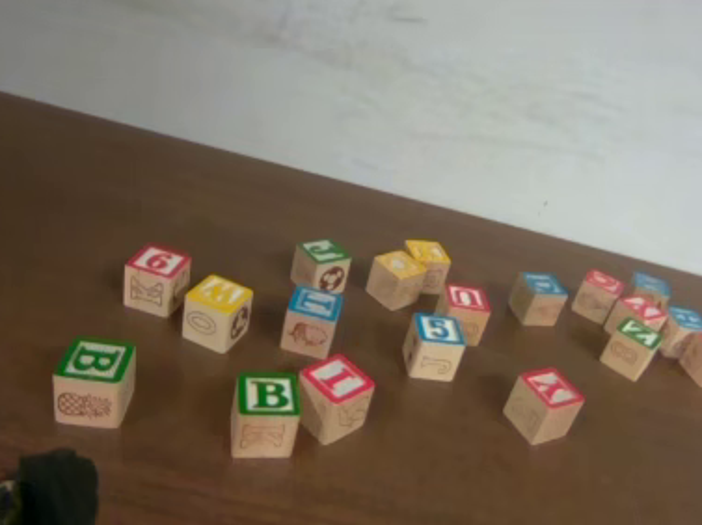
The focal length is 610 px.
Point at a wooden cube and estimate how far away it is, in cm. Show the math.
Location: (159, 267)
Opposite edges: (145, 310), (165, 250)
Apparent size = √((165 − 145)² + (310 − 250)²) = 63 px
Real size ≈ 3.9 cm
Distance from the camera = focal length × real size / apparent size = 610 × 3.9 / 63 = 37.8 cm
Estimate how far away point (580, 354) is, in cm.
45.7
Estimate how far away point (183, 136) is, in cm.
61.8
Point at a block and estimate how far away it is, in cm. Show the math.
Location: (97, 367)
Opposite edges: (88, 424), (98, 339)
Apparent size = √((98 − 88)² + (424 − 339)²) = 86 px
Real size ≈ 4.1 cm
Distance from the camera = focal length × real size / apparent size = 610 × 4.1 / 86 = 29.1 cm
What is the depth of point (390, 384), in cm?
37.4
